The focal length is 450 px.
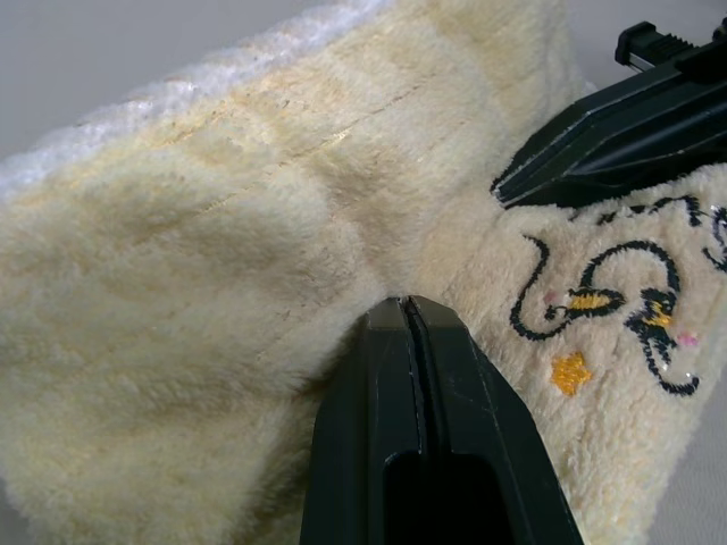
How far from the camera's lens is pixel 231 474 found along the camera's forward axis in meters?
0.075

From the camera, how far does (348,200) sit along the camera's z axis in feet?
0.273

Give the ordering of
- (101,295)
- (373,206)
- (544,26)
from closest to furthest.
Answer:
(101,295) < (373,206) < (544,26)

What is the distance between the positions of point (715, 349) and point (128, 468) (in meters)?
0.109

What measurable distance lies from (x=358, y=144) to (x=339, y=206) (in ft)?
0.039

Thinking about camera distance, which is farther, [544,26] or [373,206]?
[544,26]

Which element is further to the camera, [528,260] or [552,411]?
[528,260]

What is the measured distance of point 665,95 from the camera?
0.111m

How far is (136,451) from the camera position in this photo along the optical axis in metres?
0.072

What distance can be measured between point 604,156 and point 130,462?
0.120 m

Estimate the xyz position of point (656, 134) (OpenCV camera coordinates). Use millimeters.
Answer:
(73, -35, 110)

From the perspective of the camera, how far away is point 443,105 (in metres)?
0.101

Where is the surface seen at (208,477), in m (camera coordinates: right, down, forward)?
(-0.026, 0.034, 0.075)

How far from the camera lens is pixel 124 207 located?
6.4 centimetres

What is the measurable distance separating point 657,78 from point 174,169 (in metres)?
0.119

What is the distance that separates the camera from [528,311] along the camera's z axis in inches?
3.76

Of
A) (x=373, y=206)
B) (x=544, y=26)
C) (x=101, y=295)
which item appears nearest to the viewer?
(x=101, y=295)

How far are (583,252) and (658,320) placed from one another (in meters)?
0.021

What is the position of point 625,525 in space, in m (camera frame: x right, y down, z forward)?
(0.043, 0.041, 0.072)

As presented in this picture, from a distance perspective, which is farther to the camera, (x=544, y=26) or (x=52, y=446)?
(x=544, y=26)

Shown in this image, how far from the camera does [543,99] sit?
12.5 centimetres

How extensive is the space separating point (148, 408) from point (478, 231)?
8.0cm

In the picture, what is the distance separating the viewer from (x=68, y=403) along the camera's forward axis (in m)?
0.067
